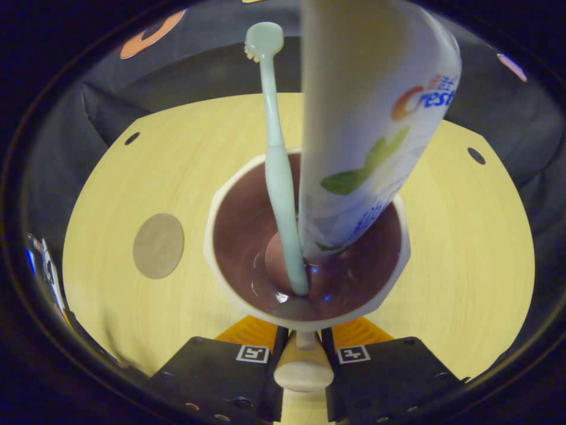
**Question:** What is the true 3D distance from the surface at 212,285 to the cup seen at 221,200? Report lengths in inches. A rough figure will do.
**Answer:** Straight line: 5 inches.

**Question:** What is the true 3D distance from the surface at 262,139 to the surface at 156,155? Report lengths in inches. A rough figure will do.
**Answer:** Straight line: 8 inches.

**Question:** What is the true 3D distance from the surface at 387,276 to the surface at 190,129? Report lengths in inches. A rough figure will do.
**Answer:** Straight line: 15 inches.

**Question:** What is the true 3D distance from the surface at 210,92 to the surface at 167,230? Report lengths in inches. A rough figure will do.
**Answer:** Straight line: 15 inches.

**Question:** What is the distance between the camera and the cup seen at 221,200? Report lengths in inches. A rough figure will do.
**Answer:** Looks like 3 inches.

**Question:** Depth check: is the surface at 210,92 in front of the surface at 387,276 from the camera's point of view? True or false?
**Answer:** false

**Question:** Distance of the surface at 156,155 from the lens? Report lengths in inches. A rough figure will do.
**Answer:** That's 11 inches.

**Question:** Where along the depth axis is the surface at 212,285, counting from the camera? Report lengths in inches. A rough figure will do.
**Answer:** 6 inches.

